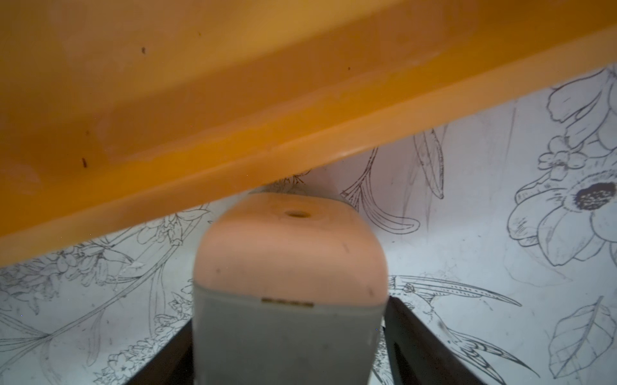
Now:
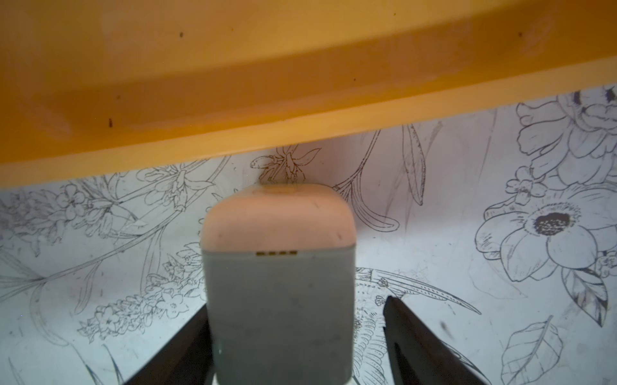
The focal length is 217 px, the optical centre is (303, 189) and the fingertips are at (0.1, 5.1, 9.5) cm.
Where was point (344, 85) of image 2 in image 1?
[337, 77]
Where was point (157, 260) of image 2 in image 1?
[162, 300]
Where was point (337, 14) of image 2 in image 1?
out of view
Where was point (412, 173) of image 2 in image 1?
[428, 164]
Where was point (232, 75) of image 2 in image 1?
[209, 86]
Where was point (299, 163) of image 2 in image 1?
[298, 174]
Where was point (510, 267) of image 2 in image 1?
[550, 251]
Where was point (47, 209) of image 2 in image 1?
[37, 265]
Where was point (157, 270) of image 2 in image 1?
[164, 310]
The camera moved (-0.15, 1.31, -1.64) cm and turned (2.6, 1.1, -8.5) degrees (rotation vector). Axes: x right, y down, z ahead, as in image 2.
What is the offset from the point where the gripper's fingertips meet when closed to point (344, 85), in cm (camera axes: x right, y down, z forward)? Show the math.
Match in image 1: (337, 77)
Lens distortion: small
With the camera's turn undone = (337, 77) rotated by (-2.6, -1.1, 8.5) degrees = (347, 95)
Disparity in y = 95 - 85 = 10 px
Pixels from centre = 95 - 189 = -94 px
Depth = (focal length × move down - pixels from centre × move ahead) / disparity = (217 × 1.31 - (-94) × (-1.64)) / 10 = (284.27 - 154.16) / 10 = 130.11 / 10 = 13.0 cm
Right of the camera ≈ 2.5 cm
Down from the camera ≈ -5.8 cm
Offset = (right, down, depth) - fingertips = (2.5, -5.8, 13.0) - (0.1, 5.1, 9.5) = (2.4, -10.9, 3.5) cm
If I closed now, would that point be between the fingertips? no
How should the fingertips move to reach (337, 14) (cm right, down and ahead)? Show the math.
Match in image 1: out of view, so can't triangulate
Depth by eye ≈ 12.9 cm
Right of the camera ≈ 2.0 cm
Down from the camera ≈ -9.7 cm
Offset = (right, down, depth) - fingertips = (2.0, -9.7, 12.9) - (0.1, 5.1, 9.5) = (1.9, -14.8, 3.4) cm
If I closed now, would that point be between the fingertips? no
